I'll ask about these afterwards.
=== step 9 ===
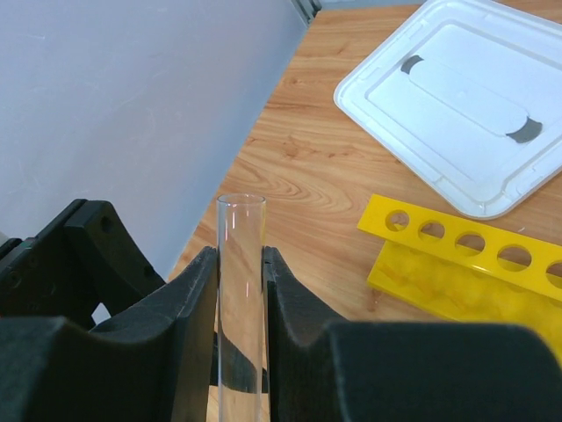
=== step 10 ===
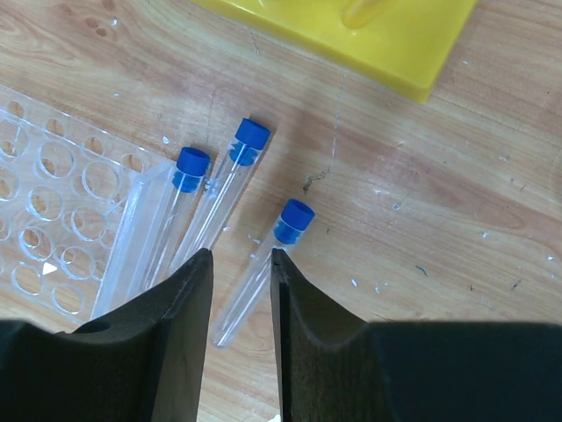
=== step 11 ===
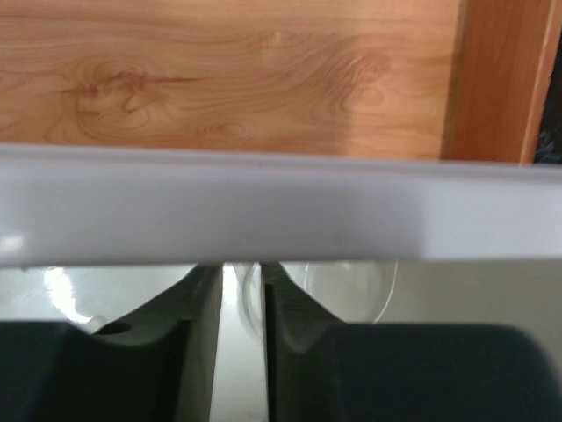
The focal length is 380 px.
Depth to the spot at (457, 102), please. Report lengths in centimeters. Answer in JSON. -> {"value_cm": 21.4}
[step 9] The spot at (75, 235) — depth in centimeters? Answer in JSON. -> {"value_cm": 15.5}
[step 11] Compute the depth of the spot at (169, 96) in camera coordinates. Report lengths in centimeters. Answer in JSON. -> {"value_cm": 17.5}
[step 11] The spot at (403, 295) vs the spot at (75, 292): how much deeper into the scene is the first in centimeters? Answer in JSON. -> {"value_cm": 5.1}
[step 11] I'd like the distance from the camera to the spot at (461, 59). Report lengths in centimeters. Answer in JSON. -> {"value_cm": 20.8}
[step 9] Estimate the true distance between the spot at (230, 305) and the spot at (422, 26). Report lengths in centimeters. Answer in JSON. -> {"value_cm": 54.5}
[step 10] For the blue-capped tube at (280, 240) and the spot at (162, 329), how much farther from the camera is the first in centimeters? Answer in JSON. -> {"value_cm": 9.8}
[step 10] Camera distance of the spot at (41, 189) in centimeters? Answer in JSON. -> {"value_cm": 17.2}
